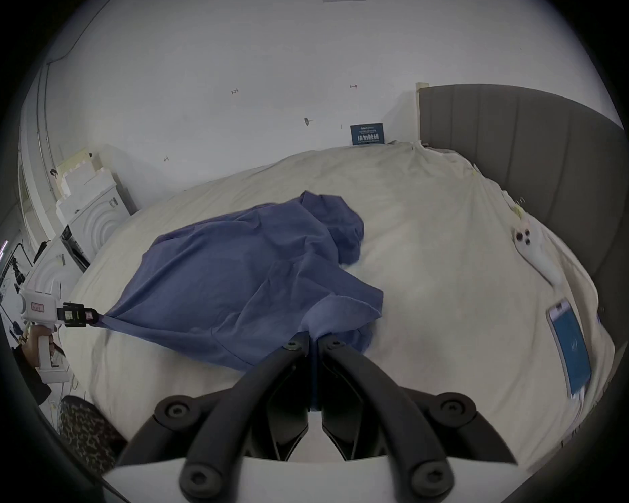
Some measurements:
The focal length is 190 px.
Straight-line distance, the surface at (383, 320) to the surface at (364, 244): 13.3 cm.
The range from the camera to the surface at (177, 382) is 17.9 cm.
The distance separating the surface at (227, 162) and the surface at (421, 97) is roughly 112.5 cm.
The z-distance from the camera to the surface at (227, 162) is 100.5 cm.
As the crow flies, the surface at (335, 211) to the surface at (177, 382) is 38.3 cm.
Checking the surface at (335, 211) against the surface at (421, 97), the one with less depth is the surface at (335, 211).
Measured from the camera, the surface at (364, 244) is 30.4 cm away.
